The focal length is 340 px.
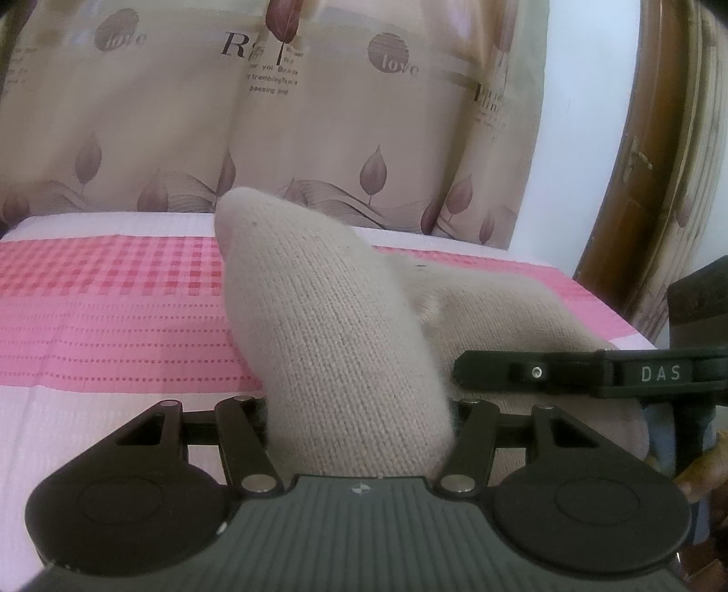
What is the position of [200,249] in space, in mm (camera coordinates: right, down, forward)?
(-209, -69, 410)

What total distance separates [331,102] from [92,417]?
21.41 inches

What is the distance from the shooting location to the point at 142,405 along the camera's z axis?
18.3 centimetres

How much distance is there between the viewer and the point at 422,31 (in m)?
0.46

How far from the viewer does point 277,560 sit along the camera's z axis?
40 mm

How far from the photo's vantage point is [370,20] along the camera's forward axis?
425 millimetres

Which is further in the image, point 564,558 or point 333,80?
point 333,80

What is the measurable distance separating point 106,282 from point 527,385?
15.15 inches

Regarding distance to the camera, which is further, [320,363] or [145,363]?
[145,363]

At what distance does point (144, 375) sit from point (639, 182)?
142.7 centimetres

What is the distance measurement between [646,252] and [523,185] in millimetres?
869

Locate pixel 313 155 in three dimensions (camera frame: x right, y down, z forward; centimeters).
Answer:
(-7.9, -25.1, 54.0)

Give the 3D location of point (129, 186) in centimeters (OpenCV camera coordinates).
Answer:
(-38.7, -19.4, 45.1)

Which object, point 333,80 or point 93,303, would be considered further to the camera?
point 333,80

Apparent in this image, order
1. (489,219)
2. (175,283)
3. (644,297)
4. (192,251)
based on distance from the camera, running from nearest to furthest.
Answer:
(175,283)
(192,251)
(489,219)
(644,297)

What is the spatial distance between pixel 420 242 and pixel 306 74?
0.37 meters

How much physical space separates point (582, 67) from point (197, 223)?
96.3 centimetres

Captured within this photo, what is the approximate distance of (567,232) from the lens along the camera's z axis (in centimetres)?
86.7

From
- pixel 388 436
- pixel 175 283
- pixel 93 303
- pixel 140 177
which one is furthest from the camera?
pixel 140 177

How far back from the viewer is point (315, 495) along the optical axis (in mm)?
58

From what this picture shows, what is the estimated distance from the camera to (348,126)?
20.93 inches

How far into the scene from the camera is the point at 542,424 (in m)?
0.08

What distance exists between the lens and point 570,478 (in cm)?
5.4
